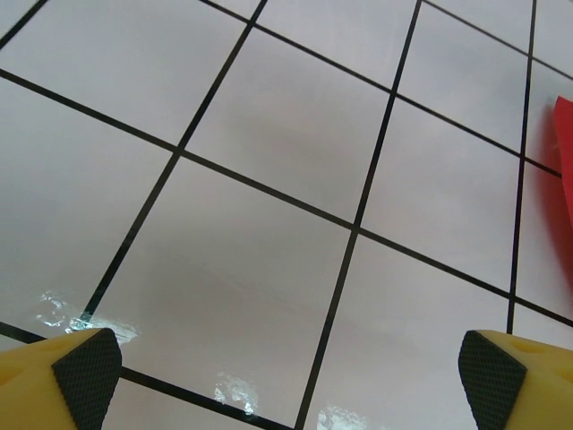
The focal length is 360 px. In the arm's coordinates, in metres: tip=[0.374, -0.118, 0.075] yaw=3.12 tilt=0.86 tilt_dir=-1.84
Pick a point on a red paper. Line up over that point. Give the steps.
Red paper: at (567, 179)
Where the gripper would land: (245, 348)
Offset right in the image ≈ 0.206 m
Offset up in the image ≈ 0.104 m
Image right, in the arm's axes = (cos(yaw), sin(yaw)) = (cos(3.12), sin(3.12)) = (-1.000, 0.022)
Image up, in the arm's axes = (-sin(yaw), cos(yaw)) = (-0.022, -1.000)
Move = offset right * image right + offset up * image up = 0.206 * (-1.000, 0.022) + 0.104 * (-0.022, -1.000) = (-0.208, -0.099) m
Target = tip + move = (0.374, -0.118) + (-0.208, -0.099) = (0.166, -0.217) m
Distance to move = sqrt((-0.208)^2 + (-0.099)^2) = 0.230 m
Lined up to begin with (within 0.02 m)? 0.230 >= 0.02, so no
